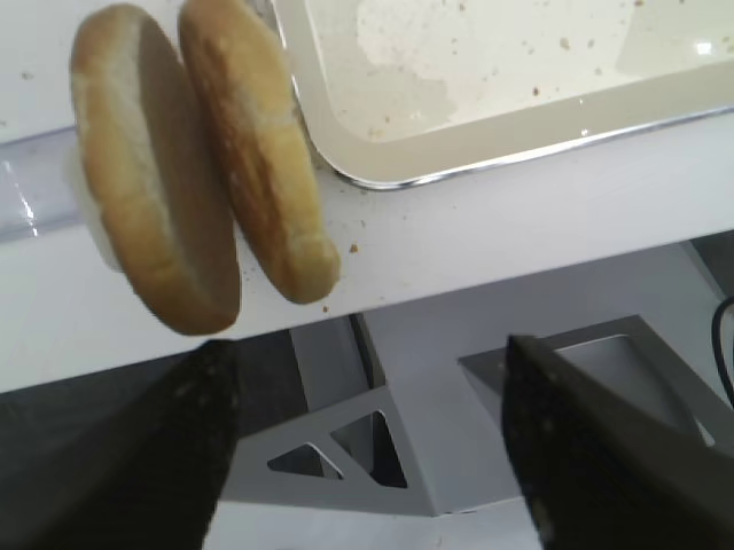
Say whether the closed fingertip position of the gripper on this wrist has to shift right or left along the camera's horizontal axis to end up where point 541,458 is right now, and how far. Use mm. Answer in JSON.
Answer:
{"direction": "right", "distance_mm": 29}

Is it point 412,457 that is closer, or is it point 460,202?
point 460,202

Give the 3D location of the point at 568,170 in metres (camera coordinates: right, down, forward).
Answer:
(0.078, -0.031, 0.220)

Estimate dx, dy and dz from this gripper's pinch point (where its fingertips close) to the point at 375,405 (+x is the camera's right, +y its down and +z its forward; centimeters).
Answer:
(0.5, 9.5, 32.2)

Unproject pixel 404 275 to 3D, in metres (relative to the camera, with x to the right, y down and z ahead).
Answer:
(0.015, 0.011, 0.234)

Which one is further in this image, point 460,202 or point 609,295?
point 609,295

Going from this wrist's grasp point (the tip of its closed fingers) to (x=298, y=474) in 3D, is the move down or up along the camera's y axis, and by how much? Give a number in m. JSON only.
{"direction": "down", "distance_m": 0.098}

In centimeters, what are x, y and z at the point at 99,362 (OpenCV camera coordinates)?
(-11.4, 4.8, 23.9)

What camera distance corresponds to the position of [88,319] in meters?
0.231

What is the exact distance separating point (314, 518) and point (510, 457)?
222mm

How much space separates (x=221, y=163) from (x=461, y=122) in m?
0.088

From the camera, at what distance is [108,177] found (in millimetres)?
115

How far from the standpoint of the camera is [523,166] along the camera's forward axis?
21.8 cm

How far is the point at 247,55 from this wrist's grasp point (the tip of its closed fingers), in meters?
0.076

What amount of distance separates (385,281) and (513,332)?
29.3 cm

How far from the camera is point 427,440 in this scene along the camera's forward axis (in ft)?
1.431

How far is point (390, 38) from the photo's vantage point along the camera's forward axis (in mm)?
192

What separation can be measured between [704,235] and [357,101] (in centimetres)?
15.7

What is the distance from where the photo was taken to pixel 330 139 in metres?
0.195

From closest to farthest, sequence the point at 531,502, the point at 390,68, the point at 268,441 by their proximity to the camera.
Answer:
the point at 531,502, the point at 390,68, the point at 268,441

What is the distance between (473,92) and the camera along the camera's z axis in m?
0.202

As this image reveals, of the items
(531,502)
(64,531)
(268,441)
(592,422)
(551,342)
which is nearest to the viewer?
(64,531)

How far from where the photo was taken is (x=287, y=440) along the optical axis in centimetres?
32.9

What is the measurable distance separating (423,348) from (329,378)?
19.5 centimetres

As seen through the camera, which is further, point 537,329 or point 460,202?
point 537,329

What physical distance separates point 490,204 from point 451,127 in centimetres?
3.7

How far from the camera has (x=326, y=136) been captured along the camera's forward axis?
19.3cm
